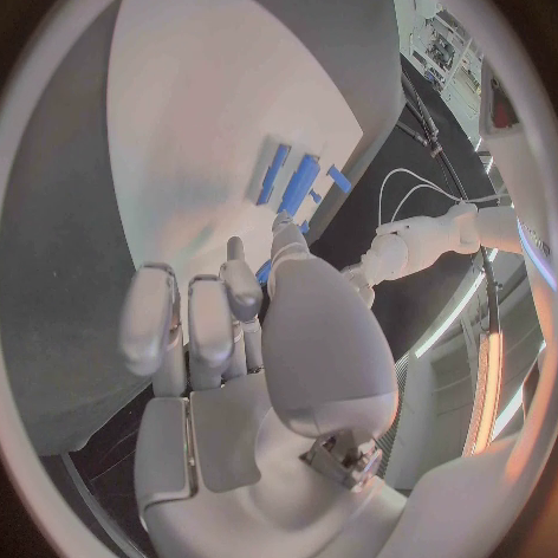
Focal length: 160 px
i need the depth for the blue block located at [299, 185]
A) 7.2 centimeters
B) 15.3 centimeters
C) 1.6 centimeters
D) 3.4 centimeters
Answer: B) 15.3 centimeters
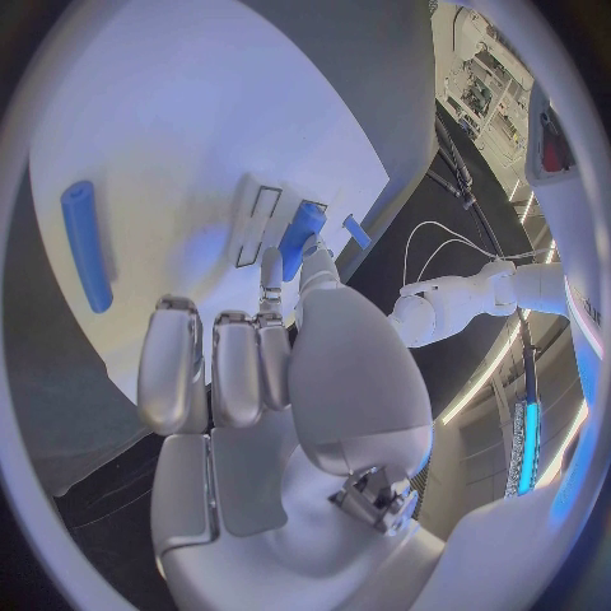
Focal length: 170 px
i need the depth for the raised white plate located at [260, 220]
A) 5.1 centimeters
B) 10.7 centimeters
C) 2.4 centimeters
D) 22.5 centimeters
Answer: B) 10.7 centimeters
